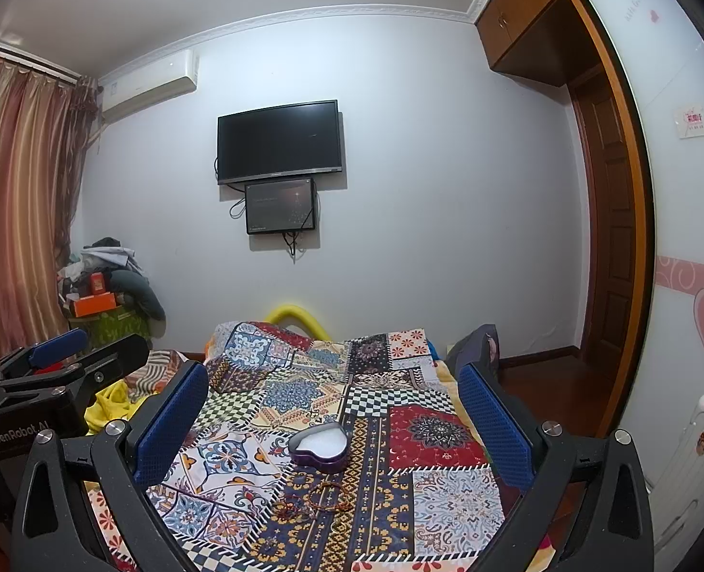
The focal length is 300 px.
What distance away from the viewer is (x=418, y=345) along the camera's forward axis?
0.972 metres

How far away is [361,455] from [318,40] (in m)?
2.131

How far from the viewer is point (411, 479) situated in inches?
13.74

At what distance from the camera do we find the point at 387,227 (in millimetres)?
1644

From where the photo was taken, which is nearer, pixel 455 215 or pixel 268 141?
pixel 268 141

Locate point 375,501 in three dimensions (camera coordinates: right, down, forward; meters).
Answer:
(0.037, 0.283, 0.315)

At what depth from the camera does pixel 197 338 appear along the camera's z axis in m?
1.756

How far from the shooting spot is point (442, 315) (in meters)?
1.735

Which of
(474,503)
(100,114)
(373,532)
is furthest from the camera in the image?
(100,114)

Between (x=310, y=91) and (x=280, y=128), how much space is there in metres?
0.326

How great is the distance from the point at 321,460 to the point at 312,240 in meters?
1.386

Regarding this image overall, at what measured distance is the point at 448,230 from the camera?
1.647 metres

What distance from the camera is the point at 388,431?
47.7cm

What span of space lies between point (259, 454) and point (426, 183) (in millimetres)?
1576

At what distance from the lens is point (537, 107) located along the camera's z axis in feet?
4.906

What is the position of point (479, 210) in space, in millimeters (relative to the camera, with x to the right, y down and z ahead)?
(772, -444, 1627)

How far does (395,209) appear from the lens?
5.343 ft

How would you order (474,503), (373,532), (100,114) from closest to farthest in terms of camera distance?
(373,532)
(474,503)
(100,114)

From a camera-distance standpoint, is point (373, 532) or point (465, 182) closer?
point (373, 532)

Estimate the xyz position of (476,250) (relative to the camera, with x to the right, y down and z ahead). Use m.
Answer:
(0.753, -0.211, 1.668)

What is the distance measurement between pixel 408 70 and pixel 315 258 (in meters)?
1.333

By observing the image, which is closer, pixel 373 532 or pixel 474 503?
pixel 373 532

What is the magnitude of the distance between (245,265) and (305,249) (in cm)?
37.6
